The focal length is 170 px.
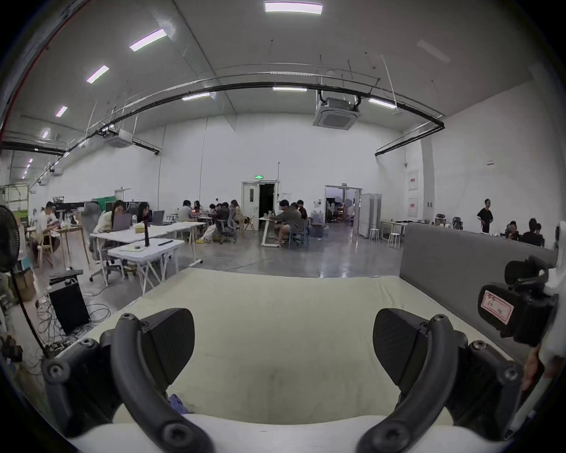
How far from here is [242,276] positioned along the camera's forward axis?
1363 mm

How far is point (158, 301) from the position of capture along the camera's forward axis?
0.808 m

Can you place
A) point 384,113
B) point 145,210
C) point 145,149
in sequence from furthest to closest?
point 145,149, point 384,113, point 145,210

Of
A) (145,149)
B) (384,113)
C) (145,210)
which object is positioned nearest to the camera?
(145,210)

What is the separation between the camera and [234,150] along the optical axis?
6.874 m

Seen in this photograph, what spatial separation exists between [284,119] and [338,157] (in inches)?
114.41

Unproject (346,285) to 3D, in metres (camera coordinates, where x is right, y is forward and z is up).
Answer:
(0.497, 1.239, -0.460)

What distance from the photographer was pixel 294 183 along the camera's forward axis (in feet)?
23.157

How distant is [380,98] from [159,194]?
942.0 centimetres

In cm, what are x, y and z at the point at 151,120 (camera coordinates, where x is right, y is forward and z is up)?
(-633.3, 572.6, 510.3)

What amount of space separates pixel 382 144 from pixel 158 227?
895.2 cm

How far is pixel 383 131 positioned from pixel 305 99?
13.724ft

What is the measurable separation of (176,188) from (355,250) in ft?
25.682

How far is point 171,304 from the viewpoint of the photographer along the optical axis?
816 mm

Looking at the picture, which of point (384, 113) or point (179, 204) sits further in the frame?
point (179, 204)

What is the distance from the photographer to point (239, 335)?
66.6 cm

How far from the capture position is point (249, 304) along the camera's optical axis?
37.37 inches

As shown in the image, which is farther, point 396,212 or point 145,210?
point 396,212

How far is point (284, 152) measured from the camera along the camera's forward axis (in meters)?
6.908

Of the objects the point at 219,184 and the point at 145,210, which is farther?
the point at 219,184

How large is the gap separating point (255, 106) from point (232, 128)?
1388 millimetres

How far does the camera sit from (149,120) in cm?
560.6

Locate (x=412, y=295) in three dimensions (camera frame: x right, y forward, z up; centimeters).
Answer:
(93.9, 96.6, -49.8)
